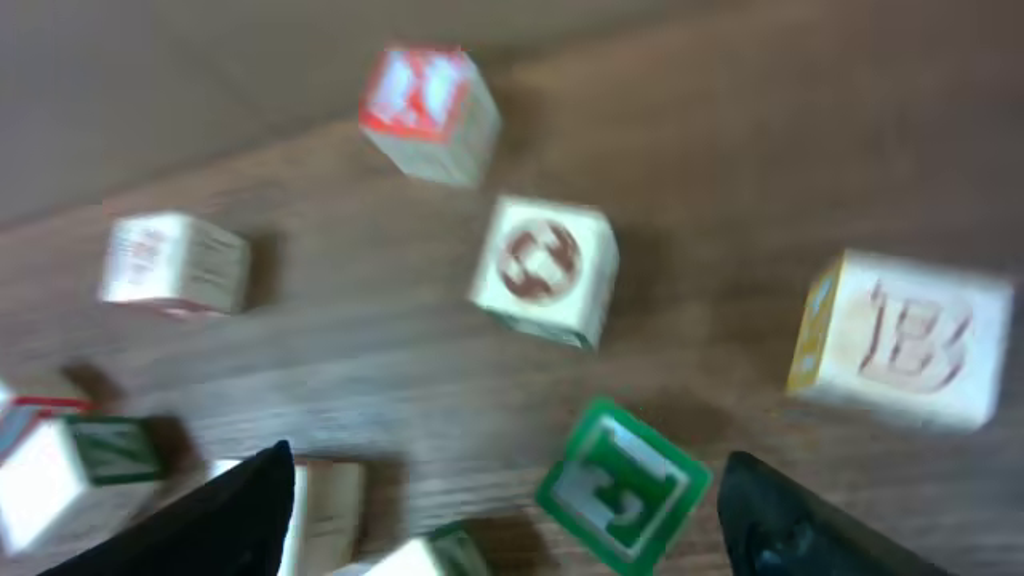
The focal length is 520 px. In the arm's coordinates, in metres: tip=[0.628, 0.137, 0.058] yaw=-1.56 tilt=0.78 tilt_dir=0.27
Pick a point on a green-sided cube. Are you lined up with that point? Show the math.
Green-sided cube: at (620, 493)
Where the gripper would land if it went straight down: (541, 472)
Gap right in the picture ~ 0.018 m
Gap up in the picture ~ -0.005 m
Picture right, in the arm's axes = (cos(yaw), sin(yaw)) = (cos(-1.56), sin(-1.56)) = (0.011, -1.000)
Picture up, in the arm's axes = (-sin(yaw), cos(yaw)) = (1.000, 0.011)
Move = gap right * picture right + gap up * picture up = 0.018 * (0.011, -1.000) + (-0.005) * (1.000, 0.011) = (-0.005, -0.018) m
Target = tip + move = (0.628, 0.137) + (-0.005, -0.018) = (0.623, 0.119) m
Length of the move = sqrt((-0.005)**2 + (-0.018)**2) = 0.019 m
Lined up (within 0.02 m)? 0.019 < 0.02, so yes
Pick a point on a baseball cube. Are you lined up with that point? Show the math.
Baseball cube: at (176, 272)
Where the gripper would land if it went straight down: (541, 472)
Gap right in the picture ~ -0.129 m
Gap up in the picture ~ 0.062 m
Picture right, in the arm's axes = (cos(yaw), sin(yaw)) = (cos(-1.56), sin(-1.56)) = (0.011, -1.000)
Picture up, in the arm's axes = (-sin(yaw), cos(yaw)) = (1.000, 0.011)
Move = gap right * picture right + gap up * picture up = -0.129 * (0.011, -1.000) + 0.062 * (1.000, 0.011) = (0.061, 0.130) m
Target = tip + move = (0.628, 0.137) + (0.061, 0.130) = (0.689, 0.267) m
Length of the move = sqrt(0.061**2 + 0.130**2) = 0.144 m
Lined up (within 0.02 m)? 0.144 >= 0.02, so no
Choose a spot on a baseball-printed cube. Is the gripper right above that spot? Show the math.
Baseball-printed cube: at (428, 111)
Where the gripper would land if it went straight down: (541, 472)
Gap right in the picture ~ -0.037 m
Gap up in the picture ~ 0.110 m
Picture right, in the arm's axes = (cos(yaw), sin(yaw)) = (cos(-1.56), sin(-1.56)) = (0.011, -1.000)
Picture up, in the arm's axes = (-sin(yaw), cos(yaw)) = (1.000, 0.011)
Move = gap right * picture right + gap up * picture up = -0.037 * (0.011, -1.000) + 0.110 * (1.000, 0.011) = (0.110, 0.038) m
Target = tip + move = (0.628, 0.137) + (0.110, 0.038) = (0.738, 0.175) m
Length of the move = sqrt(0.110**2 + 0.038**2) = 0.116 m
Lined up (within 0.02 m)? 0.116 >= 0.02, so no
